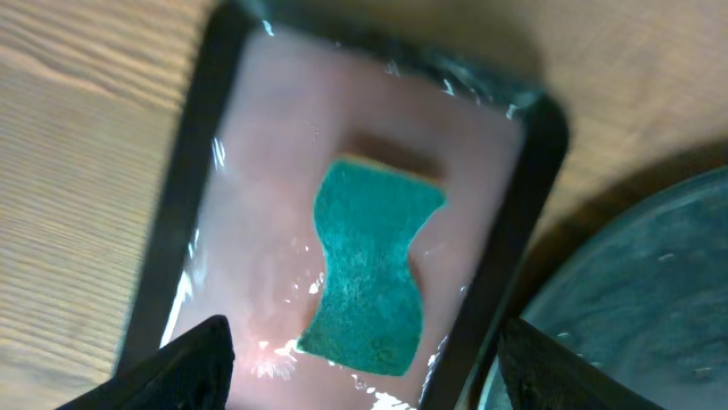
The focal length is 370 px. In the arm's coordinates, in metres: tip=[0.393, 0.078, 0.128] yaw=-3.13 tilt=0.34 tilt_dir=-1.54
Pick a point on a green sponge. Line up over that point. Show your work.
Green sponge: at (378, 203)
Spot straight below the gripper: (366, 244)
Error right in the picture ≈ 0.005 m
Error up in the picture ≈ 0.023 m
Picture right, in the arm's axes = (cos(yaw), sin(yaw)) = (cos(-3.13), sin(-3.13)) = (-1.000, -0.012)
Picture up, in the arm's axes = (-sin(yaw), cos(yaw)) = (0.012, -1.000)
Move = error right × picture right + error up × picture up = 0.005 × (-1.000, -0.012) + 0.023 × (0.012, -1.000) = (-0.005, -0.023) m
New position = tip + move = (0.393, 0.078) + (-0.005, -0.023) = (0.388, 0.055) m
Distance to move = √((-0.005)² + (-0.023)²) = 0.024 m
Already lined up (within 0.02 m)? 0.024 ≥ 0.02, so no
